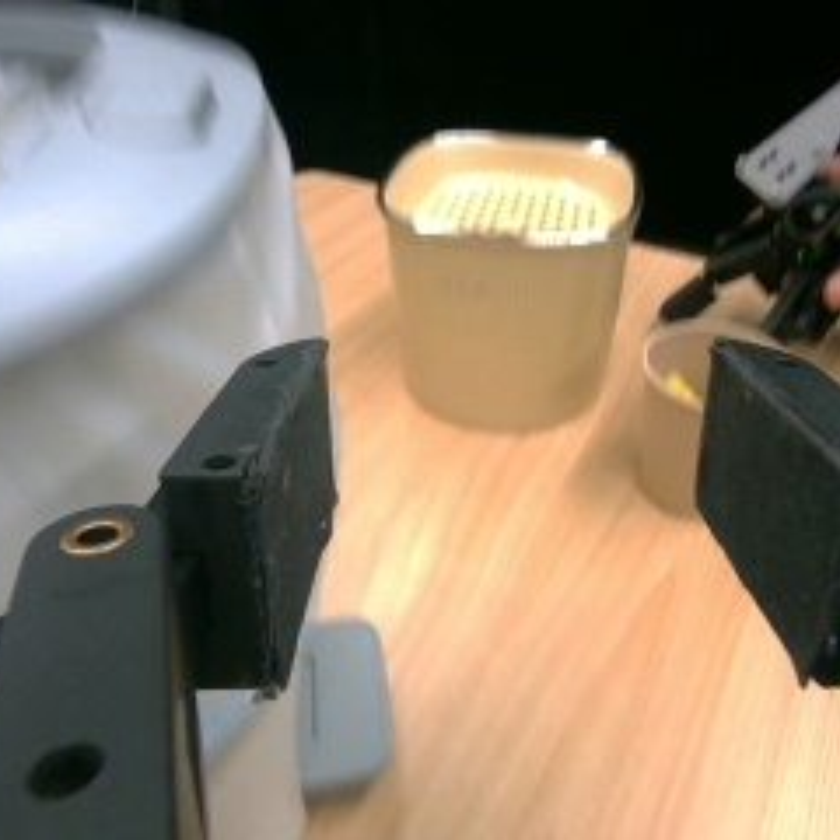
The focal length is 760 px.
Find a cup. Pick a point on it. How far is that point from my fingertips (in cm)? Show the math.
Where the fingertips would meet: at (499, 387), depth ≈ 10.8 cm
Cup: at (509, 204), depth ≈ 46.5 cm
Ahead = object depth - fingertip depth = 46.5 - 10.8 = 35.7 cm
Right of the fingertips ≈ 2.2 cm
Down from the fingertips ≈ -12.8 cm
Distance = sqrt(ahead^2 + right^2 + down^2) = sqrt(35.7^2 + 2.2^2 + (-12.8)^2) = 38.0 cm
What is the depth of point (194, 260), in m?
0.128
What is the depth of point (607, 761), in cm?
30.4
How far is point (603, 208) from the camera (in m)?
0.454
